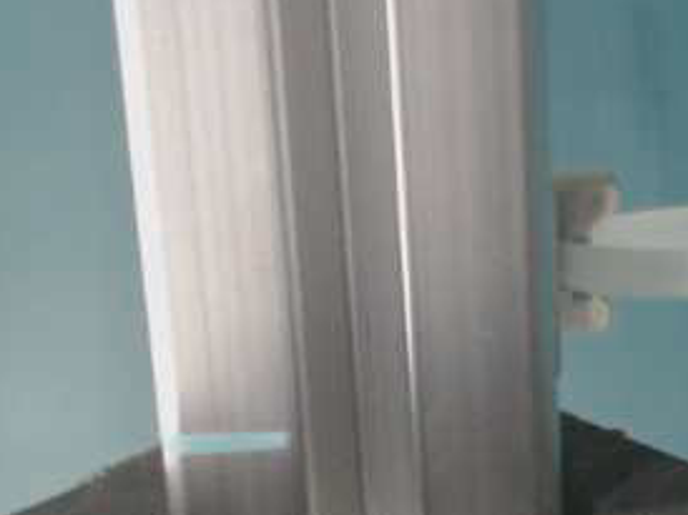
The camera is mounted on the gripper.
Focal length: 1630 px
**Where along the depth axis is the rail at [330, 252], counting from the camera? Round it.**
I'd estimate 0.11m.

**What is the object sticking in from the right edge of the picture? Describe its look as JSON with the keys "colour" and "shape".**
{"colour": "off-white", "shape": "horizontal bar with rounded knobs at its left end"}

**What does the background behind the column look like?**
The background is a plain blue-green, with a dark surface showing at the bottom corners.

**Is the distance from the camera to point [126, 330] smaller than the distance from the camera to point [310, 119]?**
no

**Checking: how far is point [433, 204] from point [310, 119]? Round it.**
Roughly 0.01m.

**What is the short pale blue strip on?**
The pale blue strip is on the lower left part of the grey metallic column.

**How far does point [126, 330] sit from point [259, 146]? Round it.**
The distance is about 0.34m.

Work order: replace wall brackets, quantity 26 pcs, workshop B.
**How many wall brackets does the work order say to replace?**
The work order says to replace 26 pcs.

